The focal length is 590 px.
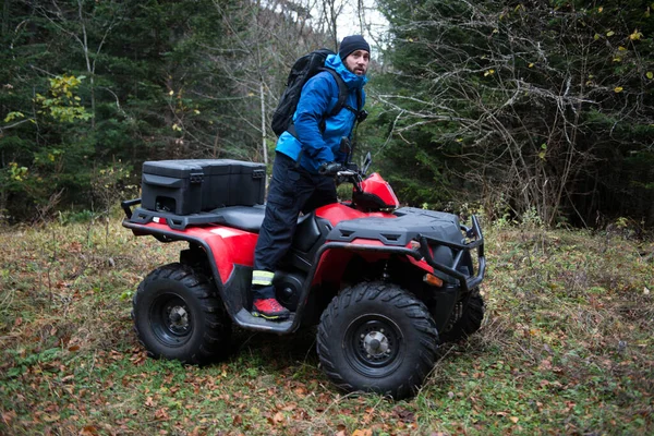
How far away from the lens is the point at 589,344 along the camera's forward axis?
460cm

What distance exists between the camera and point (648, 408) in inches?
133

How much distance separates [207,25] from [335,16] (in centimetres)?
388

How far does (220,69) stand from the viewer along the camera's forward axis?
15.3 m

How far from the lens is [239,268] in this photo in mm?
4398

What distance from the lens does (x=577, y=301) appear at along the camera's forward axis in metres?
5.58

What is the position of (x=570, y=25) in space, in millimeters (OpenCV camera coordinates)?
(3337, -2635, 8086)

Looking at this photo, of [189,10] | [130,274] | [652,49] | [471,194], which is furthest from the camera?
[189,10]

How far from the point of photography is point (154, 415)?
3748 mm

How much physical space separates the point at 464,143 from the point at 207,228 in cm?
619

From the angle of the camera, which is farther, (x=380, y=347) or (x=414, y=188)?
(x=414, y=188)

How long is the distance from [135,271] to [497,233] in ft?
15.3

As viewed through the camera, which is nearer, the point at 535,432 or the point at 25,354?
the point at 535,432

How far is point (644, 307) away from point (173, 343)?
13.3ft

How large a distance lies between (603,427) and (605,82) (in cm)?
664

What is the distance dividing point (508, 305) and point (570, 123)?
386cm

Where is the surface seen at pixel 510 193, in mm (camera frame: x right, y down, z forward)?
(2992, -400, 9617)

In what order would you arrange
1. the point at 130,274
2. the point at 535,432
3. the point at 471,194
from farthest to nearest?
the point at 471,194, the point at 130,274, the point at 535,432

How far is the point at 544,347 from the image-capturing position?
458cm

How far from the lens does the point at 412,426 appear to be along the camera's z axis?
356 centimetres

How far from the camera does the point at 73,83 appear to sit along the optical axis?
33.1 feet

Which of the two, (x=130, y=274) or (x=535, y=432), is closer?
(x=535, y=432)

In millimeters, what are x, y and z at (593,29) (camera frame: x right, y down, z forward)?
(3665, -2585, 8117)
